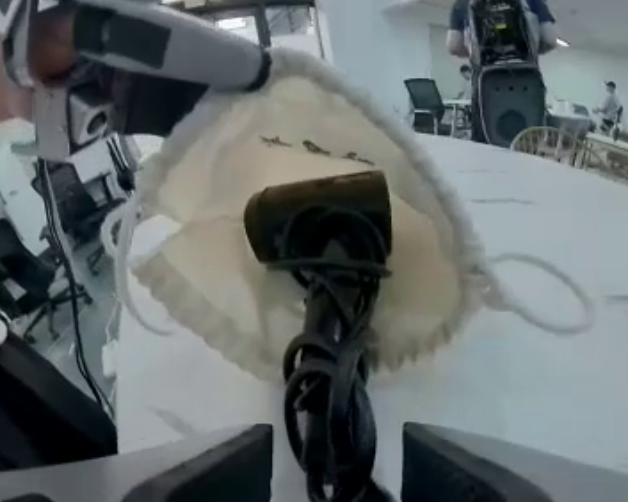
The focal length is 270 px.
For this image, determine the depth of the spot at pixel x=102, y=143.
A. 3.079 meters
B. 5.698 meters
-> A. 3.079 meters
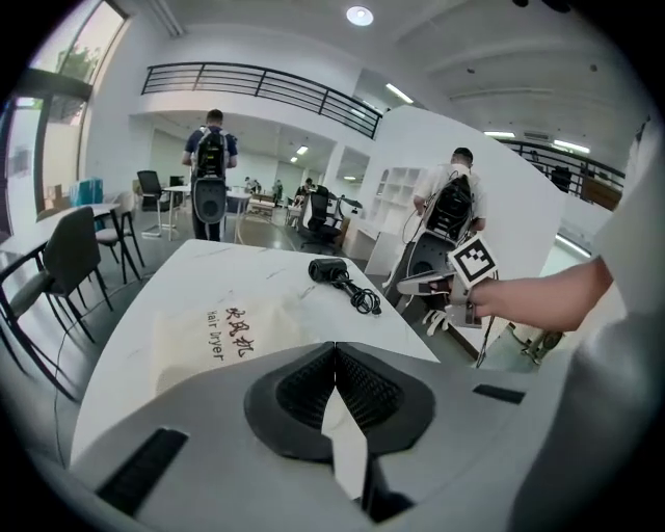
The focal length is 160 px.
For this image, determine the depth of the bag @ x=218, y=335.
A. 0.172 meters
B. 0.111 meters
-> A. 0.172 meters
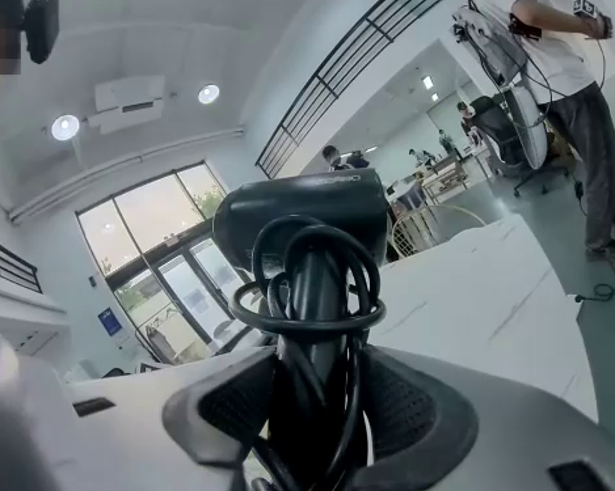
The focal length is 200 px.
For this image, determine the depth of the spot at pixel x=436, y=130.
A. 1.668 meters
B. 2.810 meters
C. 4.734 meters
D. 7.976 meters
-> C. 4.734 meters
